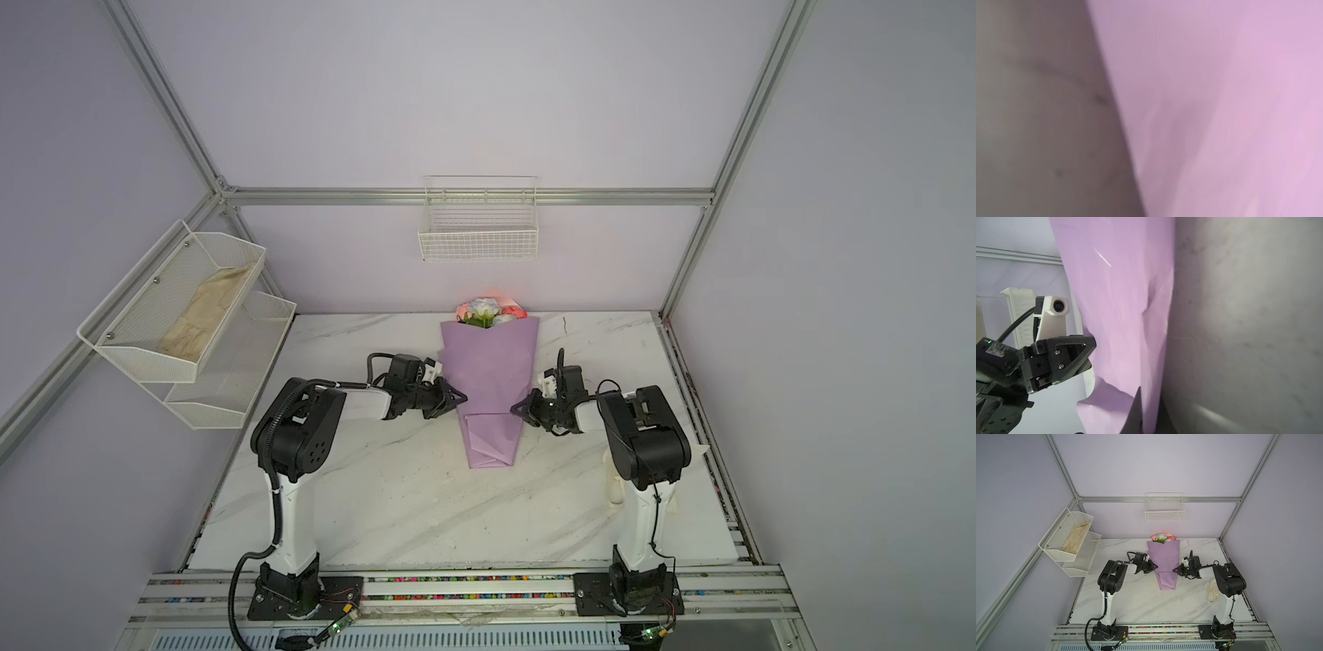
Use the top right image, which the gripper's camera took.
Compute the depth of pixel 995,140 in camera coordinates. (in millimetres) 53
Tell me how far into the scene pixel 994,46 sits, measured from the camera. (in millimetres) 52
Camera-to-pixel 1057,209 range in millimetres? 59
Tell me the distance between the camera and pixel 1003,86. (in millimetres) 53
Checking: how far is pixel 981,32 from my camera right now in millimetres? 51
In three-dimensional space, how far apart are pixel 995,140 and pixel 994,46 in millimetres? 13
